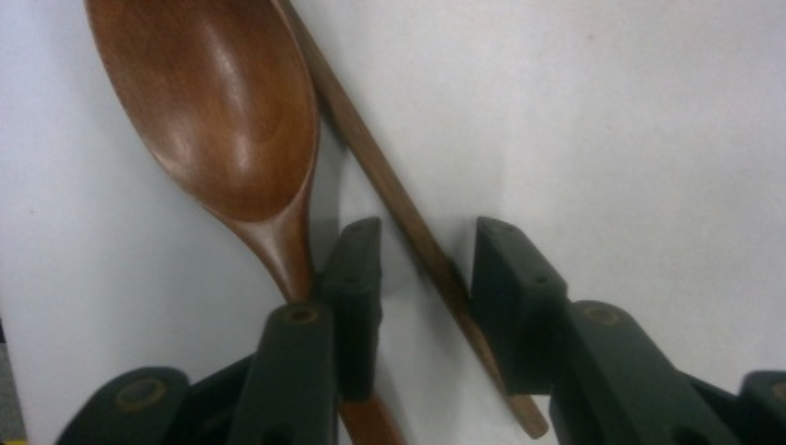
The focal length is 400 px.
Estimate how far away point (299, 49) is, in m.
0.082
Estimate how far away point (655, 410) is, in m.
0.047
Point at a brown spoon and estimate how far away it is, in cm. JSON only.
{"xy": [206, 67], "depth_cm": 8.2}
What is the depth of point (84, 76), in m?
0.097
